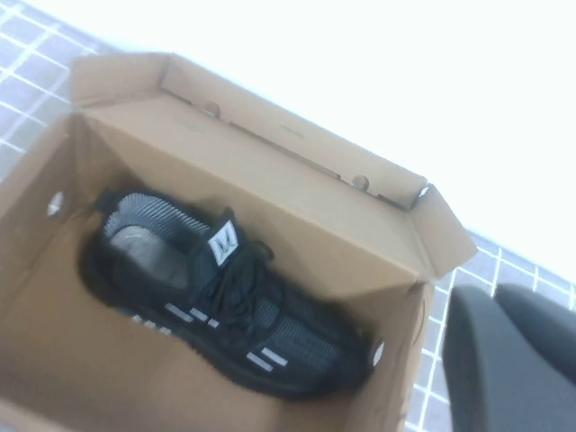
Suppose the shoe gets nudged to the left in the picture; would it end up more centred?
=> No
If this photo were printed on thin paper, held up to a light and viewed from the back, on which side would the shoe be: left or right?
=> Right
